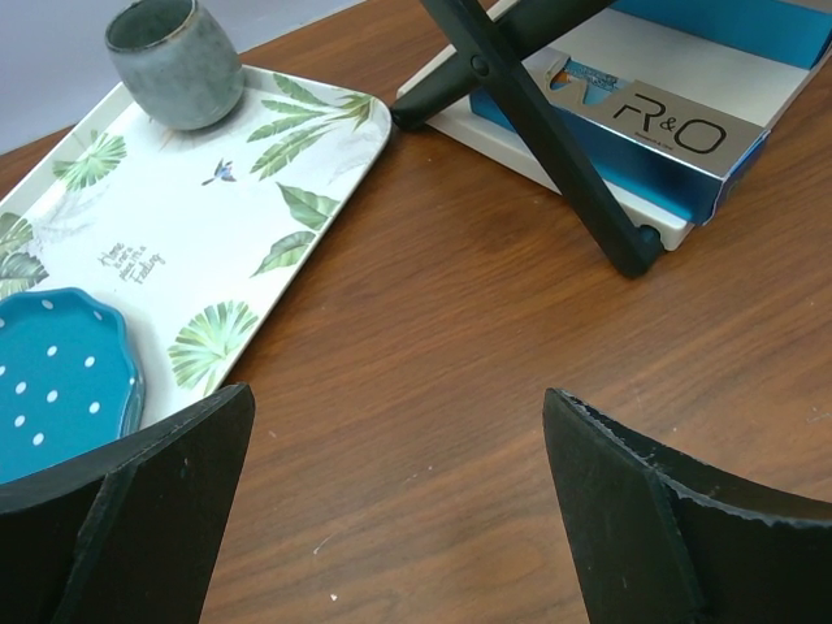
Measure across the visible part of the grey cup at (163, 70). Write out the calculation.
Actual span ~ 9.1 cm
Edge pixels: (131, 93), (222, 30)
Apparent span = sqrt((222 - 131)**2 + (93 - 30)**2) = 111 px
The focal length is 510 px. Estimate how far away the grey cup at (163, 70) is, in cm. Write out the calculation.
Depth = focal length * actual span / apparent span = 510 * 9.1 / 111 = 41.8 cm
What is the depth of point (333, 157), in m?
0.42
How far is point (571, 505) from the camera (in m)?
0.12
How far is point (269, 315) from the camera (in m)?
0.36
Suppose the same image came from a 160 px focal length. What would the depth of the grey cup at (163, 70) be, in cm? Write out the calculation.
Depth = focal length * actual span / apparent span = 160 * 9.1 / 111 = 13.1 cm
